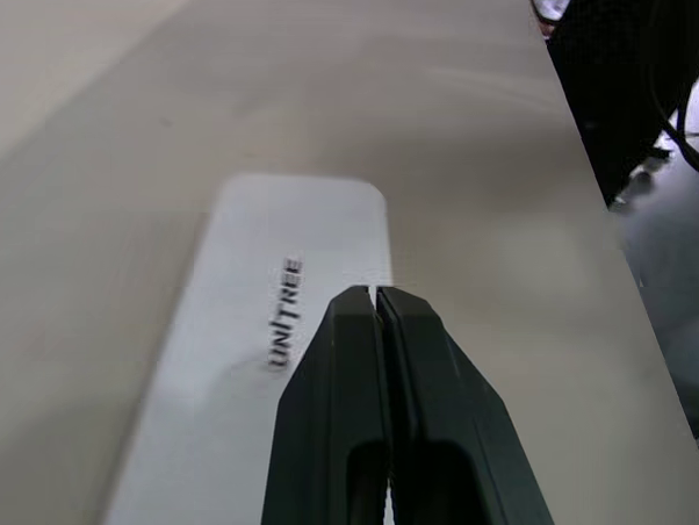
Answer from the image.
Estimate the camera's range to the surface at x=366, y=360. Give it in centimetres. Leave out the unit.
6.8
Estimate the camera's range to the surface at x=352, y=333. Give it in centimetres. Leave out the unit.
7.2
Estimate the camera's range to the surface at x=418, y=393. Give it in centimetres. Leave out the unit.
6.4
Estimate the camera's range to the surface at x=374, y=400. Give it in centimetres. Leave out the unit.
6.3
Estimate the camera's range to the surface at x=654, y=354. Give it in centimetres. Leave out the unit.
20.9
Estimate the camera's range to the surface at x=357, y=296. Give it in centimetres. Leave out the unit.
8.5
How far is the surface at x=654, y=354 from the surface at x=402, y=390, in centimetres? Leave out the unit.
19.6
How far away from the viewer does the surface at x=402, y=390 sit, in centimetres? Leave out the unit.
6.6
